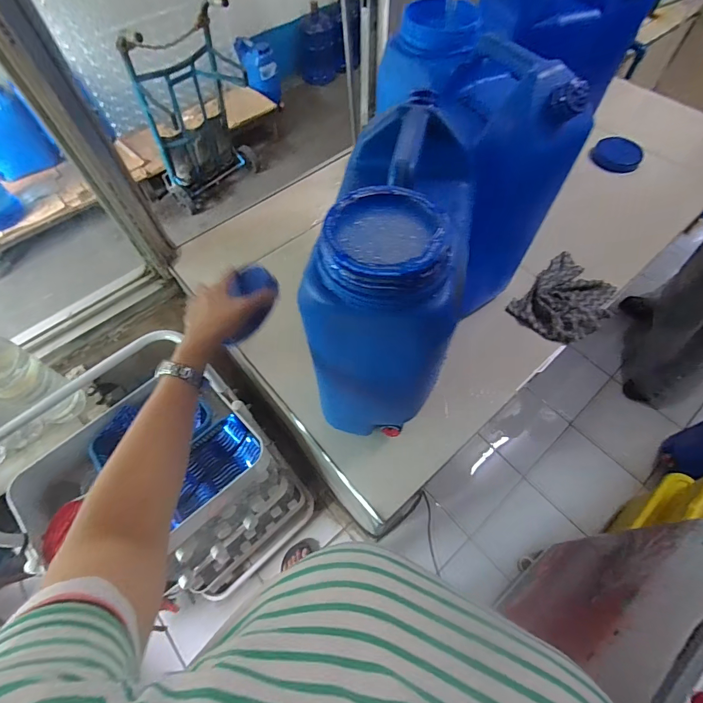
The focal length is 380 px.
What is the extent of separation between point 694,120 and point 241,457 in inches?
62.98

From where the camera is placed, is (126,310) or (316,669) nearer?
(316,669)

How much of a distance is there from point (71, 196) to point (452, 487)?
2568 mm

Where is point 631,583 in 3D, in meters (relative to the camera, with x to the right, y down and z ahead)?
(0.536, 0.445, 0.721)

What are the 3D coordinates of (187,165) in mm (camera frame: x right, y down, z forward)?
(-1028, -1168, 2361)

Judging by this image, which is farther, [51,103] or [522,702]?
[51,103]

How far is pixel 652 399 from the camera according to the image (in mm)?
1768

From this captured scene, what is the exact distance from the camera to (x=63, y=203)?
7.169 feet

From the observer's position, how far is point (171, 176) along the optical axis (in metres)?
2.335

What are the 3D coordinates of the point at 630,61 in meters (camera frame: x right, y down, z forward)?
(1.051, -1.090, 1.416)

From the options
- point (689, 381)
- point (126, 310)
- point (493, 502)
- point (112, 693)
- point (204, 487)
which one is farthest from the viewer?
point (689, 381)

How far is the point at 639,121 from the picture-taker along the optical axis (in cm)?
120.9

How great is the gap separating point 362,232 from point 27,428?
34.05 inches

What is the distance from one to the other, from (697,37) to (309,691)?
8.787 feet

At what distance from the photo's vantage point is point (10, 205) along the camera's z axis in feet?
6.926

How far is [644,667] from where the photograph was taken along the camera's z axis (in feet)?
1.650

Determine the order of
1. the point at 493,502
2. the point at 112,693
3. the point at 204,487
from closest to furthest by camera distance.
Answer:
the point at 112,693 → the point at 204,487 → the point at 493,502

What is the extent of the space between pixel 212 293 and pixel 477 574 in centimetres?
136.4

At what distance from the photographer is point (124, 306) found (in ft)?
3.037

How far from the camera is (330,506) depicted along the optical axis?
140.5 centimetres

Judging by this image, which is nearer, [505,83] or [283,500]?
[505,83]

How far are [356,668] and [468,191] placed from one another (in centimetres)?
48.8

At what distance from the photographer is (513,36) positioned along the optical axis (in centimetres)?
70.2
